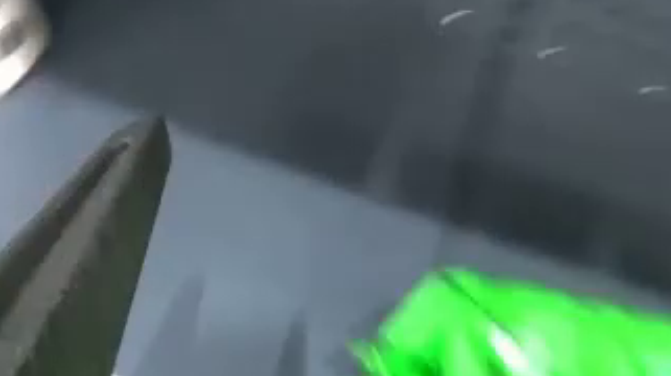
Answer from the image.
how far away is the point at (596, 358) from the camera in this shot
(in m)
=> 0.224 m
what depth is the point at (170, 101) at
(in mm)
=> 388 mm
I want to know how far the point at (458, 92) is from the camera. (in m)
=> 0.405 m
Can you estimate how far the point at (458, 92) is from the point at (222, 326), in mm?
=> 194 mm
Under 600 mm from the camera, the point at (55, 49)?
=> Yes
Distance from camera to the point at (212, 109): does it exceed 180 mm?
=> Yes
